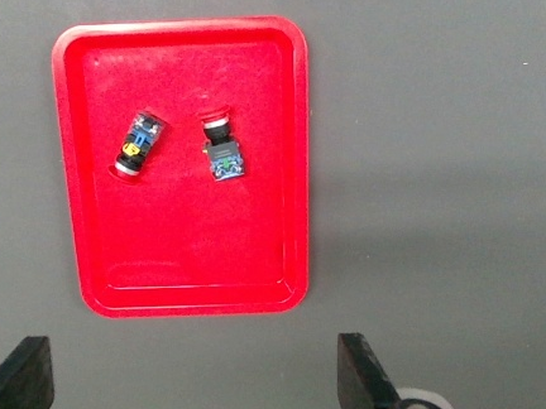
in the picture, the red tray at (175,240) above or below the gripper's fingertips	above
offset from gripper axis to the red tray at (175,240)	5.3 cm left and 4.4 cm down
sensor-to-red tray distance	58.2 cm
